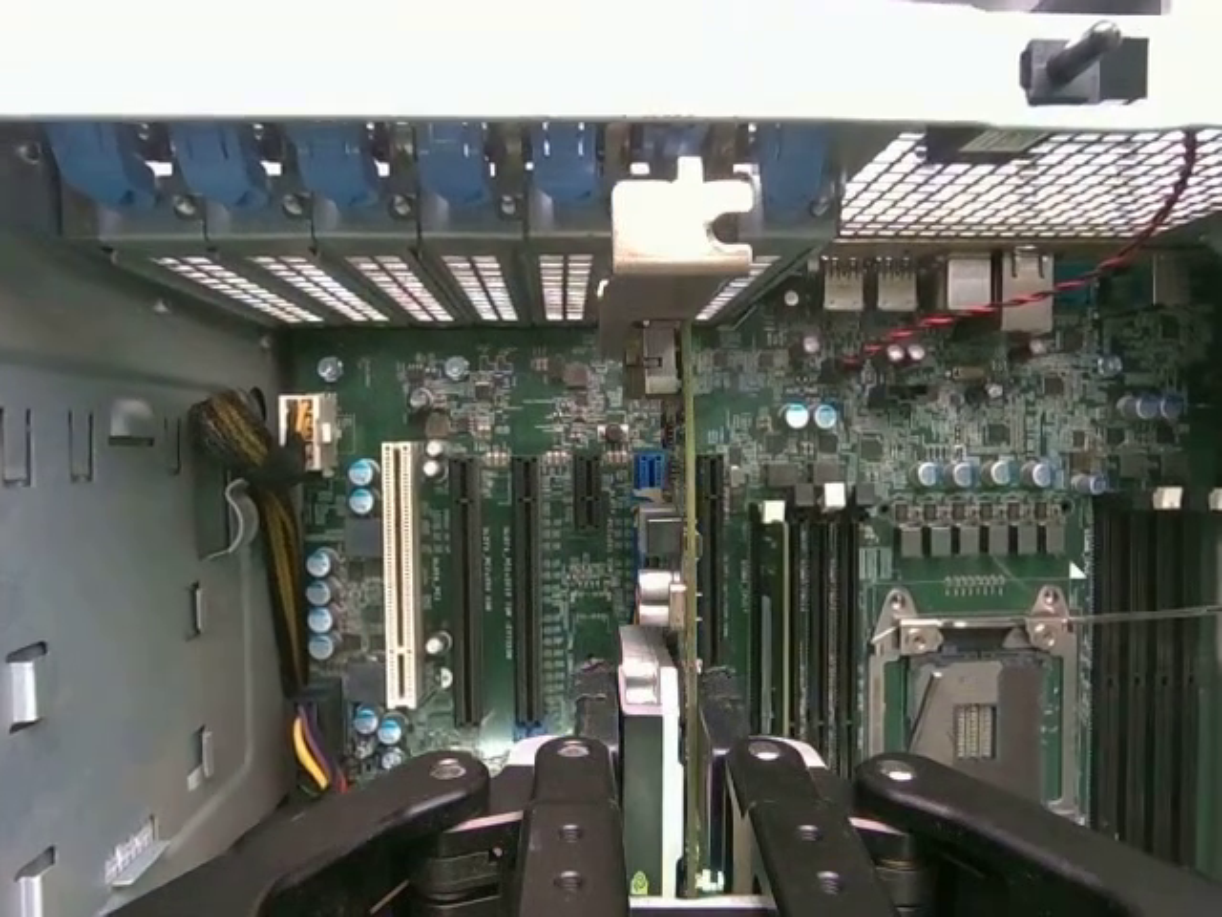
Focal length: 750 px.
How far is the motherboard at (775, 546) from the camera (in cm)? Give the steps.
Actual size ≈ 27.3 cm
Edges: (309, 549), (1094, 544)
Apparent size = √((1094 − 309)² + (549 − 544)²) = 785 px
Distance = focal length × actual size ÷ apparent size = 750 × 27.3 ÷ 785 = 26.1 cm
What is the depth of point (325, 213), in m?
0.142
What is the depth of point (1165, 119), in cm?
11.0
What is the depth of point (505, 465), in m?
0.252
